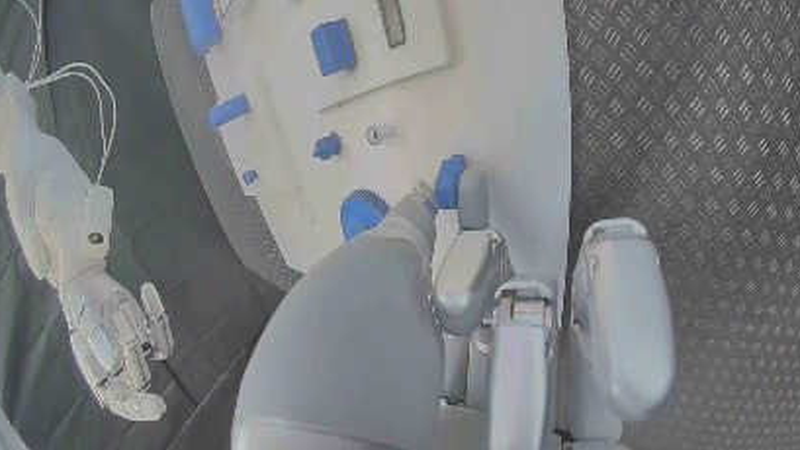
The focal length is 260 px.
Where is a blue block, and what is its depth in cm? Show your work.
Location: (333, 44)
Endpoints: (327, 24), (341, 69)
Size in pixels = √((341 - 327)² + (69 - 24)²) = 47 px
True size ≈ 2.2 cm
Depth = focal length × true size / size in pixels = 260 × 2.2 / 47 = 12.2 cm
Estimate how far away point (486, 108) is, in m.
0.12
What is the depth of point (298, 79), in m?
0.17
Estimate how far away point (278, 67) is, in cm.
17.3
